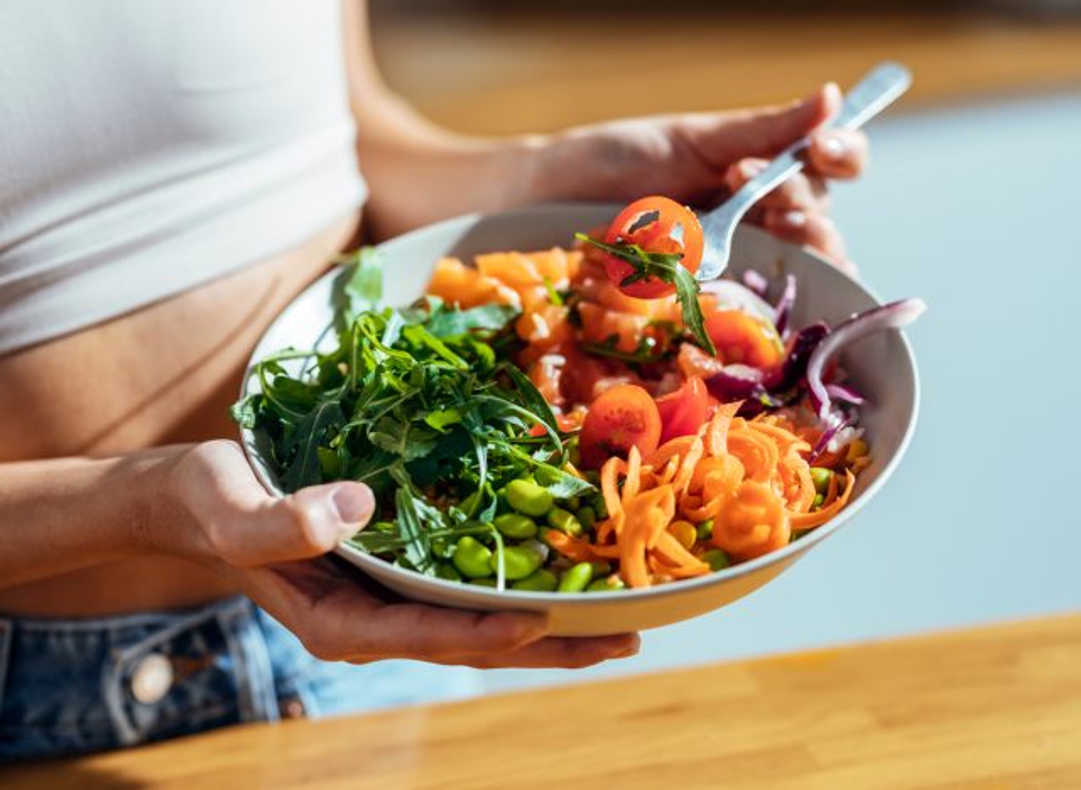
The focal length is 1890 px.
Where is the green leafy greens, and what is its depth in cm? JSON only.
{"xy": [411, 417], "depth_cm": 60.3}
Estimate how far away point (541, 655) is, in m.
0.59
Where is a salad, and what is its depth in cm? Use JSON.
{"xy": [573, 411], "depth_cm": 65.9}
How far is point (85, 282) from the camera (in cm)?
66.4
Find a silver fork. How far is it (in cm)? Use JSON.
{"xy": [793, 162], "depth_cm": 71.7}
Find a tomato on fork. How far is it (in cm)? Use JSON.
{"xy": [654, 238], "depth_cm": 61.5}
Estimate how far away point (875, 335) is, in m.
0.65
